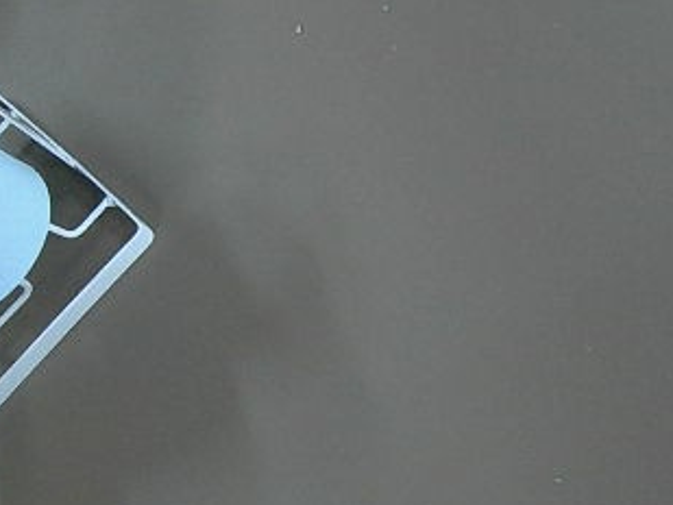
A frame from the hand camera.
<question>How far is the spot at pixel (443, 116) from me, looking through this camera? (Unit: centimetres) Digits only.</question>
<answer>49.0</answer>
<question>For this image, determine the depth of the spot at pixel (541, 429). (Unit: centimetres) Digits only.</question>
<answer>43.2</answer>
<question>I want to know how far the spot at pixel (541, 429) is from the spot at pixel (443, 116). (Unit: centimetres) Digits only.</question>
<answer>15.9</answer>
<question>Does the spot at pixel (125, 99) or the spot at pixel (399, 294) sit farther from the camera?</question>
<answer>spot at pixel (125, 99)</answer>
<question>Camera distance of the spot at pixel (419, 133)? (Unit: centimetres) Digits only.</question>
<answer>49.0</answer>
